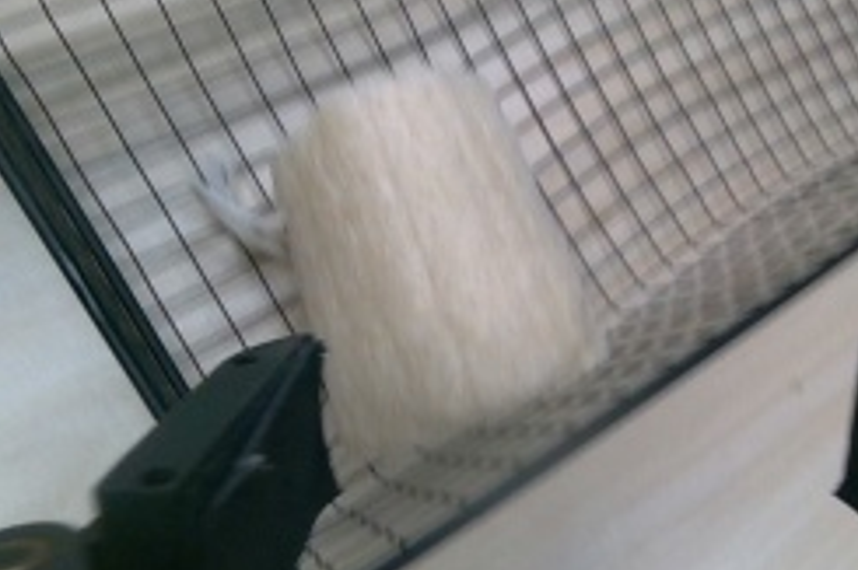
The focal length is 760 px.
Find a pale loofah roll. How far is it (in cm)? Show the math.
Location: (439, 278)
Endpoints: (346, 93), (486, 421)
Size in the image = sqrt((486 - 346)**2 + (421 - 93)**2) = 357 px
True size ~ 7.5 cm
Distance from the camera = focal length * true size / size in the image = 760 * 7.5 / 357 = 16.0 cm
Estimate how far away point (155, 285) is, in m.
0.194
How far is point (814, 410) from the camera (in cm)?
27.5
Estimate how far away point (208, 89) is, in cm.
20.5
